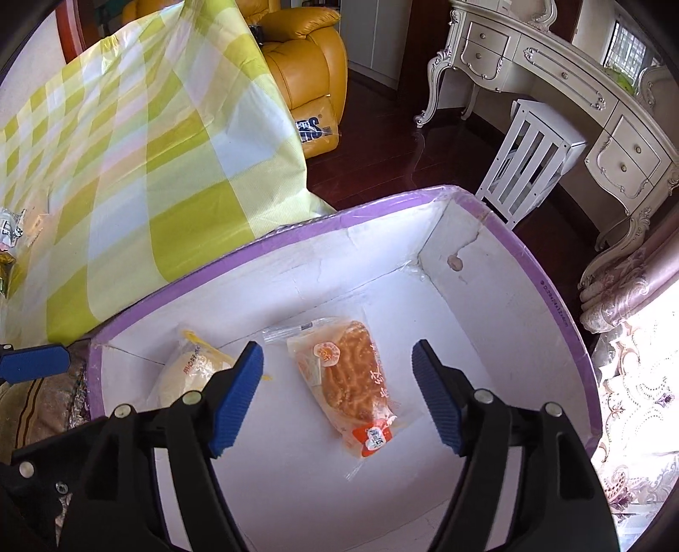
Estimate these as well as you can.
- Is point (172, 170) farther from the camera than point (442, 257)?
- No
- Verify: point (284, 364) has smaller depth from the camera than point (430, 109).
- Yes
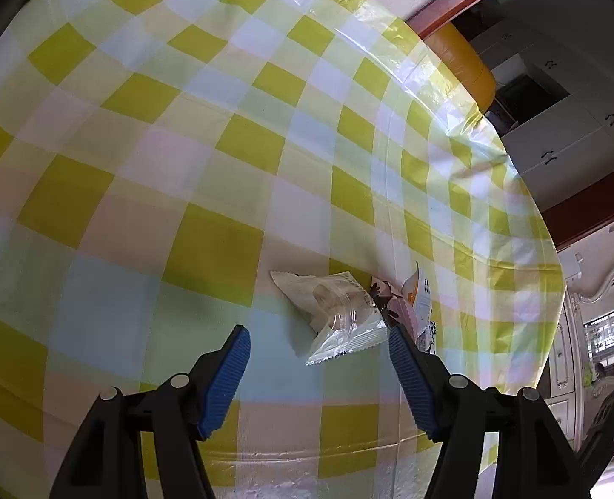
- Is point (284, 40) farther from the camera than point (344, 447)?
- Yes
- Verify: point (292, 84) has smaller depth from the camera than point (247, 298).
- No
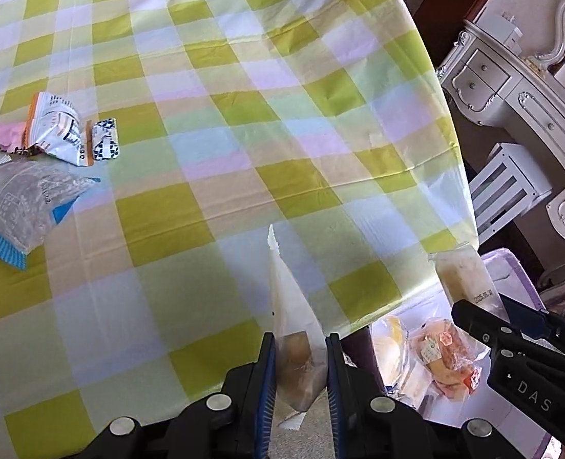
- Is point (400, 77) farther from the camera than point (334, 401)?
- Yes
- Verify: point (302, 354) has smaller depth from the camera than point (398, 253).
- Yes
